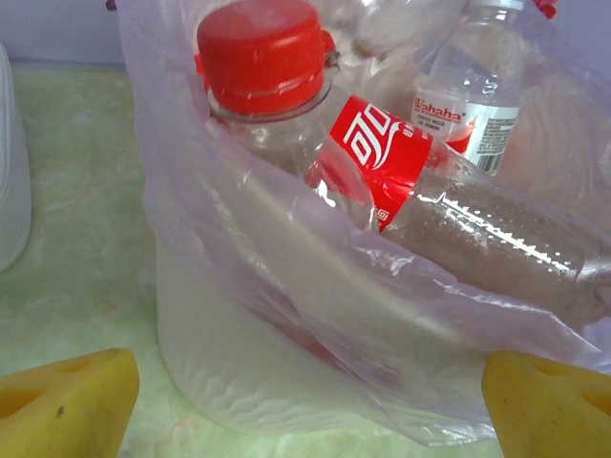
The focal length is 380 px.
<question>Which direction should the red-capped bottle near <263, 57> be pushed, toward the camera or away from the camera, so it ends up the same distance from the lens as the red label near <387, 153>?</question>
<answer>Away from the camera.</answer>
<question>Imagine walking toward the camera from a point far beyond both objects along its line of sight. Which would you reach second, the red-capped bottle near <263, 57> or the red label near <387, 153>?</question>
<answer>The red-capped bottle.</answer>
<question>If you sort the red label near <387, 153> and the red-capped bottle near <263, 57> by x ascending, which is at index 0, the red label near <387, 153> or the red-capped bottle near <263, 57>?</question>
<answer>The red-capped bottle.</answer>
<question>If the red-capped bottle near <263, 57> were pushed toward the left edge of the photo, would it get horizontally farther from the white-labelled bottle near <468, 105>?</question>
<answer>Yes.</answer>
